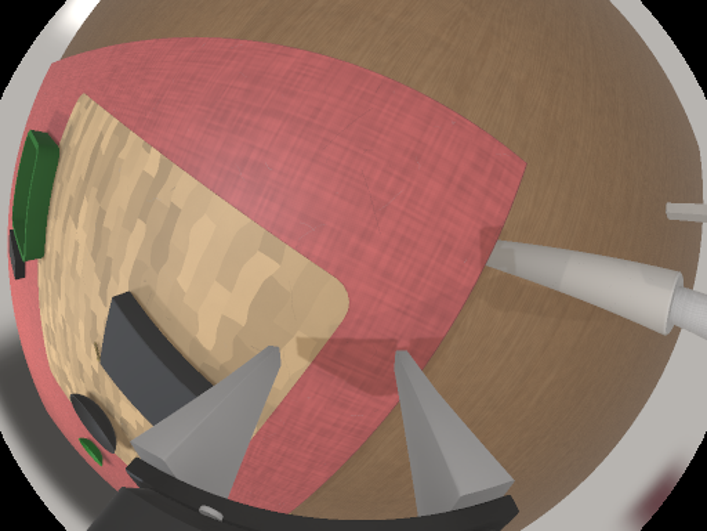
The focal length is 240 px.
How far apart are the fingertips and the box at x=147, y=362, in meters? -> 0.139
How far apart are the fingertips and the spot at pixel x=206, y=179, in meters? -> 0.125
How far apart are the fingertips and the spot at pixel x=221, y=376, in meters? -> 0.091
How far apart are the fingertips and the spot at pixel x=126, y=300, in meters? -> 0.160
